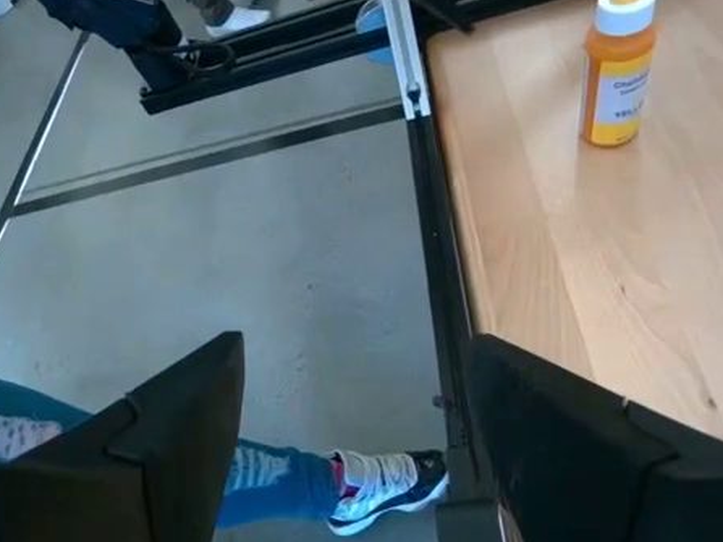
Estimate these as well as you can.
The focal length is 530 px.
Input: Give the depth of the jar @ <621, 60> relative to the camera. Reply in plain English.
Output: Its depth is about 31 centimeters.
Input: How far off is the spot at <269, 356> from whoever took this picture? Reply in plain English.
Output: The depth is 134 centimeters.
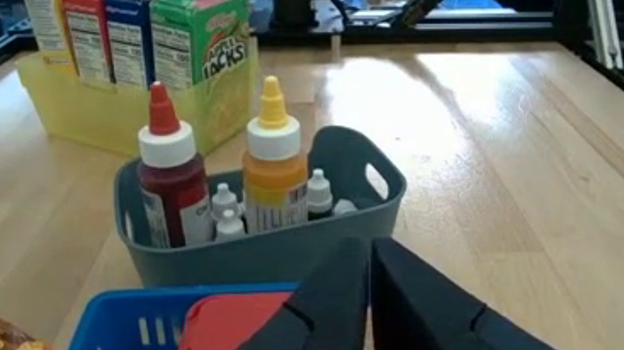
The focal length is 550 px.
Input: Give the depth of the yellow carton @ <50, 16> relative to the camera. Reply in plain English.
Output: Its depth is about 46 centimeters.
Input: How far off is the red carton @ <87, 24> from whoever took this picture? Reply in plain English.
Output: The depth is 45 centimeters.
